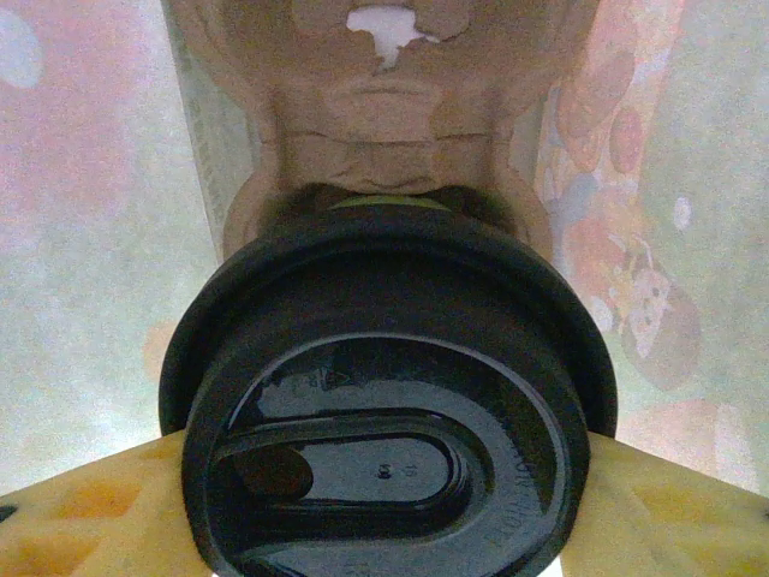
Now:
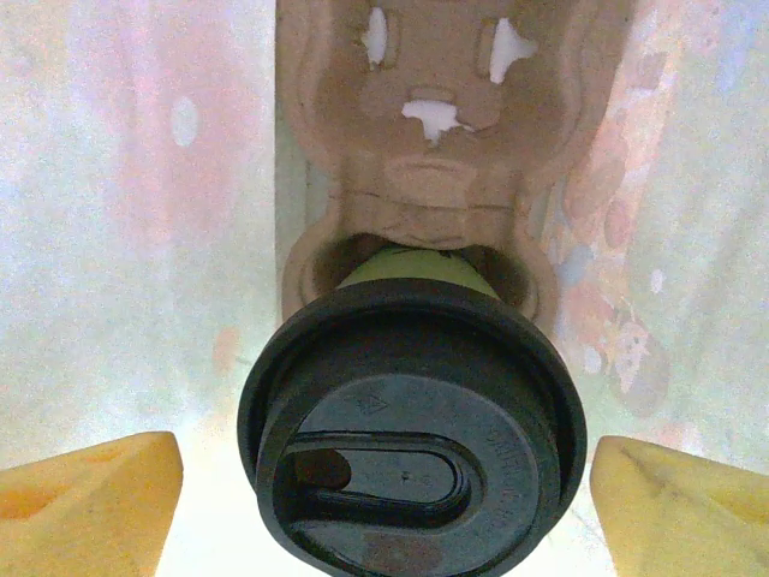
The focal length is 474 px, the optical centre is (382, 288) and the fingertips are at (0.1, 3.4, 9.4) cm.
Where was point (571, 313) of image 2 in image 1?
[572, 258]
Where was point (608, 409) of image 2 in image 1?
[624, 377]
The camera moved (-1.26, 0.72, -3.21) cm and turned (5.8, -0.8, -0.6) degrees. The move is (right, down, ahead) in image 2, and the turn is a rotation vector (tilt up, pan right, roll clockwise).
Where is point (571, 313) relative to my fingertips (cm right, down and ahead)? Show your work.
Same point in image 1: (572, 258)
Lens distortion: small
Without the rotation = (572, 258) rotated by (-5.8, 0.8, 0.6) degrees = (580, 308)
Parallax in x = 580 - 571 = 9 px, too small to triangulate
Depth ~ 22.7 cm
Right of the camera = (x - centre x) * depth / focal length = (571 - 382) * 22.7 / 474 = 9.1 cm
Down from the camera = (y - centre y) * depth / focal length = (313 - 288) * 22.7 / 474 = 1.2 cm
From the fingertips = (right, down, depth) - fingertips = (9.1, 1.2, 22.7) - (0.1, 3.4, 9.4) = (9.0, -2.2, 13.3) cm
Would closing now pinch that exact spot? no
